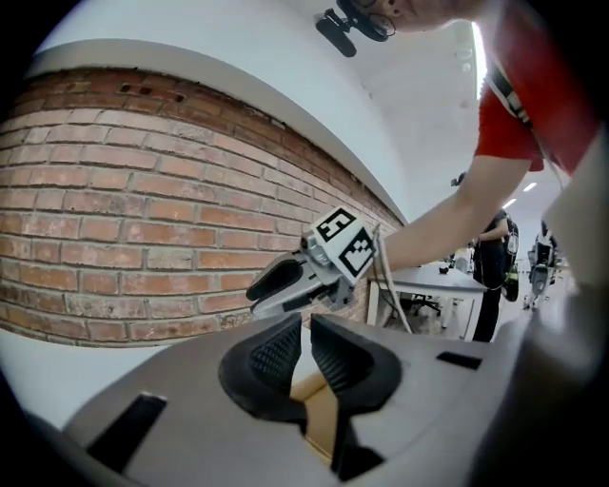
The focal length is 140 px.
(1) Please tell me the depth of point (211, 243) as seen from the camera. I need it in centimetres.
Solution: 34.4 centimetres
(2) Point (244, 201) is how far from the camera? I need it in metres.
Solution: 0.408 metres
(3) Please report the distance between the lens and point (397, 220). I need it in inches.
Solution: 75.3 inches
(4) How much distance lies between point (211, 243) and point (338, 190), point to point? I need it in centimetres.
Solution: 68.7 centimetres
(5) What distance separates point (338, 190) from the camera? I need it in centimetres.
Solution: 77.7 centimetres
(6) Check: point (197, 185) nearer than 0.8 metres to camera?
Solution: Yes
